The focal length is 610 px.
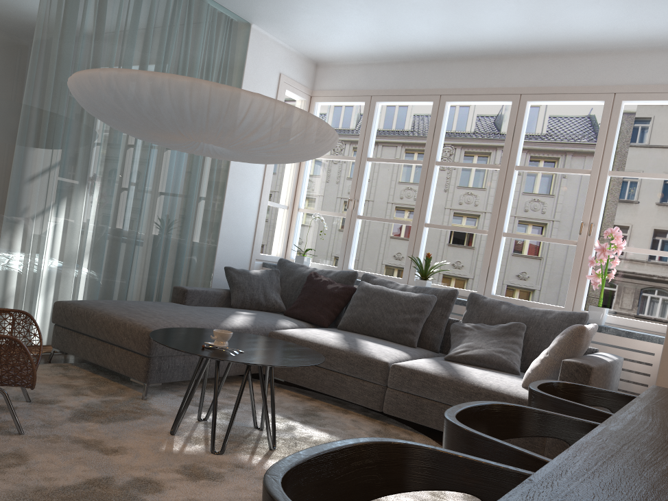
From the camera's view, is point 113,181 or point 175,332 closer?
point 175,332

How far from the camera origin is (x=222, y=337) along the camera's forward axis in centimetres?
277

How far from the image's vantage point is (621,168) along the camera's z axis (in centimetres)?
5433

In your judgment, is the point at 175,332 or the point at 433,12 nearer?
the point at 175,332

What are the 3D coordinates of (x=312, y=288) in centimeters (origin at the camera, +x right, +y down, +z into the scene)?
(-17, 31, 483)

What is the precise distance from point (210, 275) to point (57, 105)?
1860 mm

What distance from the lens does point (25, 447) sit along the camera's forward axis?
7.79 feet

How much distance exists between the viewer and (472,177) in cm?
6240

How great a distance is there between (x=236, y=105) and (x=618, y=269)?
57.7 m

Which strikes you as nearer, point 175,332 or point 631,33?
point 175,332

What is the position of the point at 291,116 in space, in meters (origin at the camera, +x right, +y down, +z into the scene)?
(-0.21, -0.64, 2.96)

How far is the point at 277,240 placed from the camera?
42.6m

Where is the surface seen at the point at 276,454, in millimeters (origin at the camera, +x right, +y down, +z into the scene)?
(-273, 957, 2785)

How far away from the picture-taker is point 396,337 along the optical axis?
4.27 metres

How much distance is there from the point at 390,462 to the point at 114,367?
2826 millimetres

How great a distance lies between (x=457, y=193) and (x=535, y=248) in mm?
10004

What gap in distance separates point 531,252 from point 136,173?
188 feet

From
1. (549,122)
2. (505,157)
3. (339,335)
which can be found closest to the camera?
(339,335)

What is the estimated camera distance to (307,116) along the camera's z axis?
301cm

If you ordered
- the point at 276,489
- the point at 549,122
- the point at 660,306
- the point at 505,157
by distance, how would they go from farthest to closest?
the point at 549,122, the point at 660,306, the point at 505,157, the point at 276,489

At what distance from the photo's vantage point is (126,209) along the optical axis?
14.6 ft

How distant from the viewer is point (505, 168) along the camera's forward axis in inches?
193

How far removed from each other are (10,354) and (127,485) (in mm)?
733
